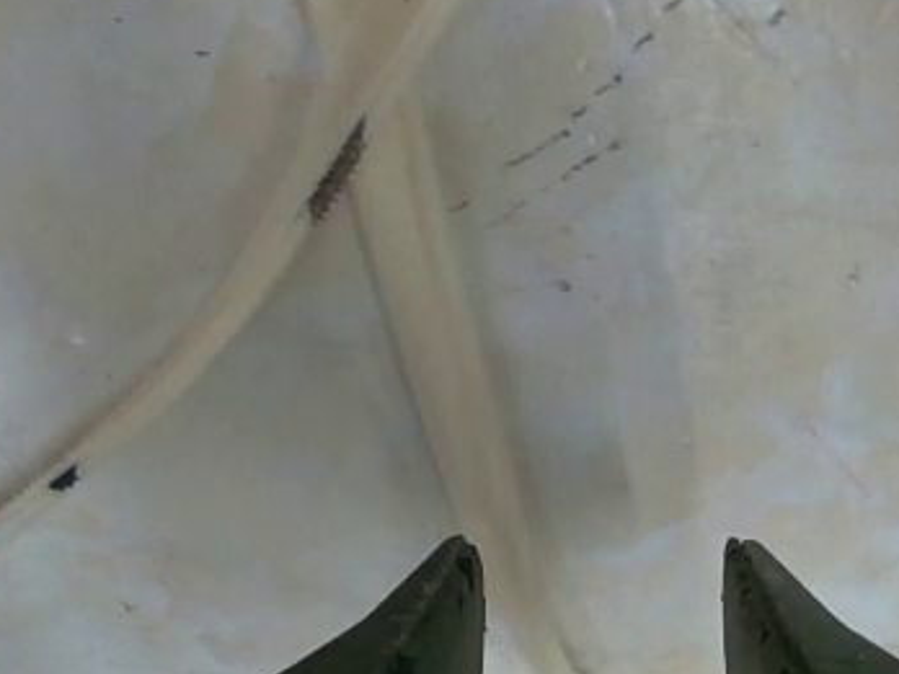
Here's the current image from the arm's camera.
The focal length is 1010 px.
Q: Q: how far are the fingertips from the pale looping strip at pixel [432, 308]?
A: 4.5 centimetres in a straight line.
